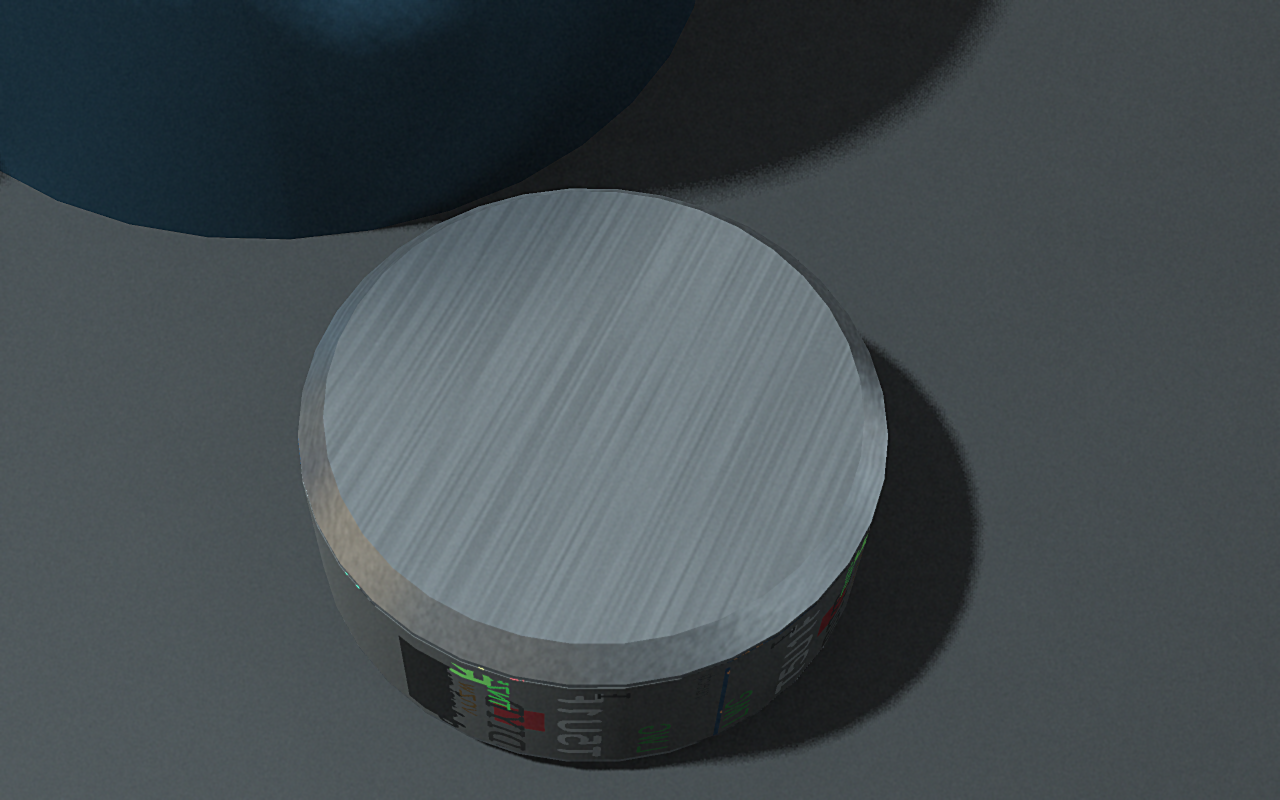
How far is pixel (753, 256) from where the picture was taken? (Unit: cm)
~26.0 cm
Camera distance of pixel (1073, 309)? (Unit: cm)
~30.1 cm
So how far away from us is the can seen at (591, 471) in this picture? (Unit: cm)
~23.8 cm
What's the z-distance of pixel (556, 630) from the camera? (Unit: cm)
~22.4 cm
